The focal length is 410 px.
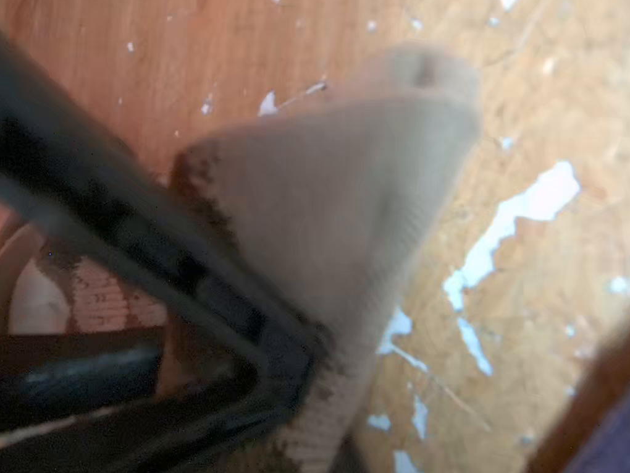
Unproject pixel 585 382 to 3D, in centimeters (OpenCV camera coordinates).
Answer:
(4.7, 2.3, 8.4)

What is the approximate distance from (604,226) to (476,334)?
0.029m

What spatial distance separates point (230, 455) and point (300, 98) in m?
0.074

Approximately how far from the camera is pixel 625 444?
0.247ft

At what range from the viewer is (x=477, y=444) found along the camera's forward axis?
0.092 meters

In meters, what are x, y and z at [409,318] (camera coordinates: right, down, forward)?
(0.020, 0.016, 0.096)

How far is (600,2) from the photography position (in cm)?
7.7

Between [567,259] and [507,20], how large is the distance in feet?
0.142

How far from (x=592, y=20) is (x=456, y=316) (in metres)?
0.056

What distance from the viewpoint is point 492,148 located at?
0.086 m

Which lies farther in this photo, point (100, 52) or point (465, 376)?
point (100, 52)

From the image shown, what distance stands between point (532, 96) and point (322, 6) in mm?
50

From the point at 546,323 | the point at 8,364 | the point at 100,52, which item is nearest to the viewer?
the point at 8,364

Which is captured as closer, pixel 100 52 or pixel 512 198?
pixel 512 198

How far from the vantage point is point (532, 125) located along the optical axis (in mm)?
83

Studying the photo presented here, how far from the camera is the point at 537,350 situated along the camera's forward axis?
86 millimetres

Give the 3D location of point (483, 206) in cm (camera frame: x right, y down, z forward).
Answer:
(3.2, -0.6, 8.8)

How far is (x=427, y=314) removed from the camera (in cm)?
9.4

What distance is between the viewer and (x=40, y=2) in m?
0.148

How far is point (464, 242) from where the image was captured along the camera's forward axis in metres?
0.090

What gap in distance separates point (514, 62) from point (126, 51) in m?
0.113

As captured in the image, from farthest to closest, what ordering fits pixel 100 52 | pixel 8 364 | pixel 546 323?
pixel 100 52, pixel 546 323, pixel 8 364
